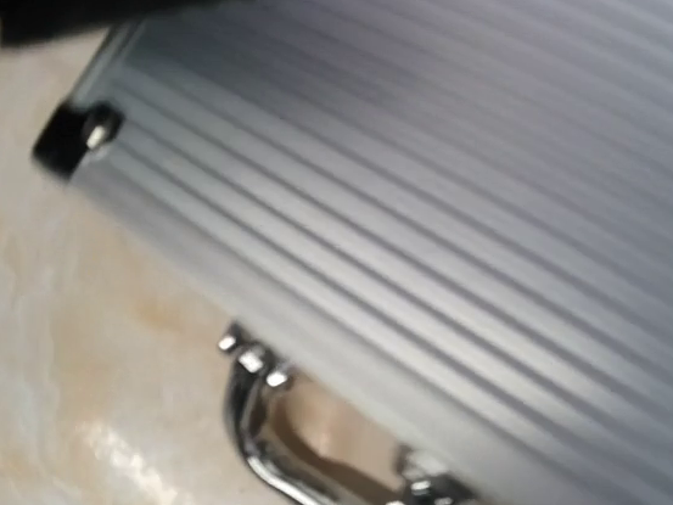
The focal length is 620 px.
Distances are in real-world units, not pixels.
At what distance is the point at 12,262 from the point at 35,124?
0.166 feet

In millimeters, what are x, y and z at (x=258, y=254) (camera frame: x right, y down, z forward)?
(-12, 0, 99)

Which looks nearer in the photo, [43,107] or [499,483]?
[499,483]

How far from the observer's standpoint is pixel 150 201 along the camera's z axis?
0.11m

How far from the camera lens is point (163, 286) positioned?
7.01 inches

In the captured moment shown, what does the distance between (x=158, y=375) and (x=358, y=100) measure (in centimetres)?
10.9

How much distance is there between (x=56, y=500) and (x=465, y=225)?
158 millimetres

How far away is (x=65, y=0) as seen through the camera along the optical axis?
104mm

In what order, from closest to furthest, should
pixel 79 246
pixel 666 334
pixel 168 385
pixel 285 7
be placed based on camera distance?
pixel 666 334, pixel 285 7, pixel 168 385, pixel 79 246

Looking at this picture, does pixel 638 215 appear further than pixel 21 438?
No

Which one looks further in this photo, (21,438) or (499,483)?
(21,438)

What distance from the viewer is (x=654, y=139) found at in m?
0.08

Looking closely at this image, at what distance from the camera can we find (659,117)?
84mm

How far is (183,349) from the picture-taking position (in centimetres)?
17.2

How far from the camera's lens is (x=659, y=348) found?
3.05 inches

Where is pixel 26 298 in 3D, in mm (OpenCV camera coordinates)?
(-103, 15, 194)

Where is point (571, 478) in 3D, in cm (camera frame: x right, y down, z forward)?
(3.2, 3.1, 7.8)

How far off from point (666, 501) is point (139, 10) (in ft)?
0.36

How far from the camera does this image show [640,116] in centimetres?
8.5

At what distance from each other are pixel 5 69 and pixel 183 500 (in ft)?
0.58

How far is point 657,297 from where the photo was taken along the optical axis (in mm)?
79

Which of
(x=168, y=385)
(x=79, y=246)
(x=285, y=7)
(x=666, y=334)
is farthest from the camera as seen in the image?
(x=79, y=246)
